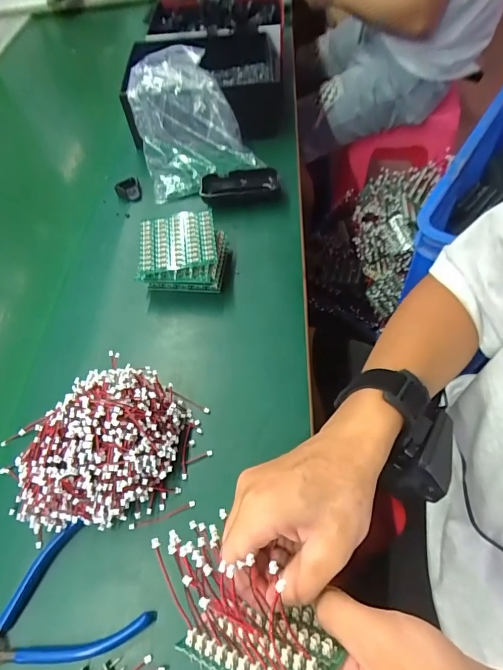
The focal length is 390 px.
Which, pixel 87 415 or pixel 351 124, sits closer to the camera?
pixel 87 415

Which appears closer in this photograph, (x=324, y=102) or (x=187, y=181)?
(x=187, y=181)

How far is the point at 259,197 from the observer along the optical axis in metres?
0.543

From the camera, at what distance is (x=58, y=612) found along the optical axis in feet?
1.027

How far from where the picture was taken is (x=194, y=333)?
0.438m

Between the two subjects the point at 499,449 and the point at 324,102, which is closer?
the point at 499,449

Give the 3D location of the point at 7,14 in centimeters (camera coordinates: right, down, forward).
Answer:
(-72.0, -94.5, 115.4)

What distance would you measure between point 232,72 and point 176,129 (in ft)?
0.623

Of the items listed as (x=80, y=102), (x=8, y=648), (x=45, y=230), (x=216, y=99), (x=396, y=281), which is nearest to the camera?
(x=8, y=648)

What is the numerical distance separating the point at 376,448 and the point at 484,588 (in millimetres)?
268

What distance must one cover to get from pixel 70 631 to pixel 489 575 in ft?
1.224

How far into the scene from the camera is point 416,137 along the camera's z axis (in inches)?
46.10

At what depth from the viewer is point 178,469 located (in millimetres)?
356

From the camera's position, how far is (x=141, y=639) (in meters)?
0.295

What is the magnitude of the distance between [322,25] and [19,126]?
928 millimetres

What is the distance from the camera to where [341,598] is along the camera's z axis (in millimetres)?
220

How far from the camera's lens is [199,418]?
1.260ft

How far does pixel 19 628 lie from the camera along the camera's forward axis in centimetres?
30.5

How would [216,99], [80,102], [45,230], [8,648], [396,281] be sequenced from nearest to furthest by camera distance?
1. [8,648]
2. [216,99]
3. [396,281]
4. [80,102]
5. [45,230]

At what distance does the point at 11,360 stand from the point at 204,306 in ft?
2.649

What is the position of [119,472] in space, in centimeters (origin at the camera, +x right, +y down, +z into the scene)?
(-10.9, 11.4, 32.2)

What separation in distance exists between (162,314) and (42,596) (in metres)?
0.286

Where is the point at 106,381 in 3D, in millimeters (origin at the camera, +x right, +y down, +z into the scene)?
(-130, 41, 351)
